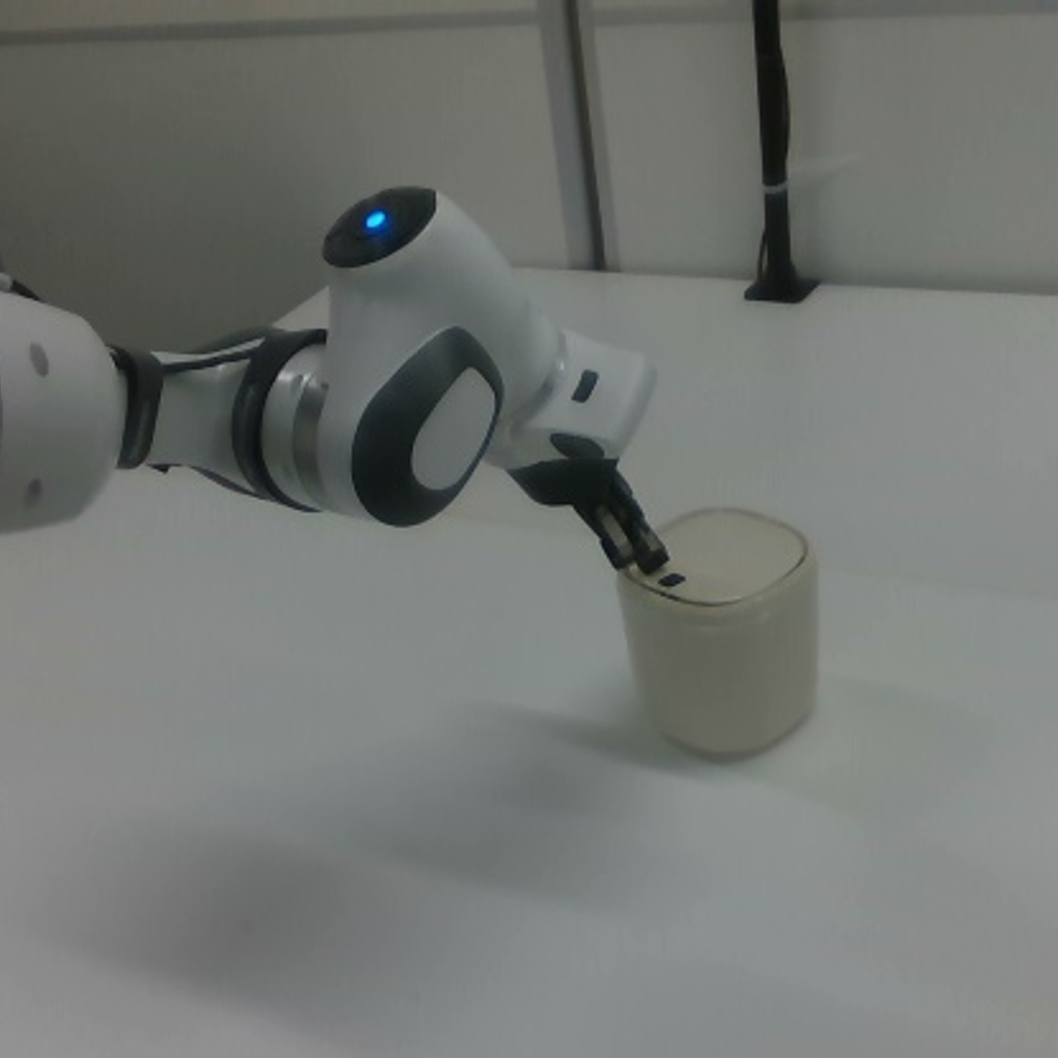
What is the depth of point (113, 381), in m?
0.683
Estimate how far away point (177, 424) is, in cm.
84.8
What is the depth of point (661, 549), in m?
1.081
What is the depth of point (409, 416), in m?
0.813
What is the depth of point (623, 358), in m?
0.908
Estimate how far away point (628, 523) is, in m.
1.038
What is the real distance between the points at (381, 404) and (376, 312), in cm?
4.9
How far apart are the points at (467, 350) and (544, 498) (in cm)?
16.3
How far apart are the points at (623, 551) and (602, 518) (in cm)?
2.5
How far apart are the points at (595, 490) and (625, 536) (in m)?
0.038
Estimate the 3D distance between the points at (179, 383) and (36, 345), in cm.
20.0
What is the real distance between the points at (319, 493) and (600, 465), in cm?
20.1
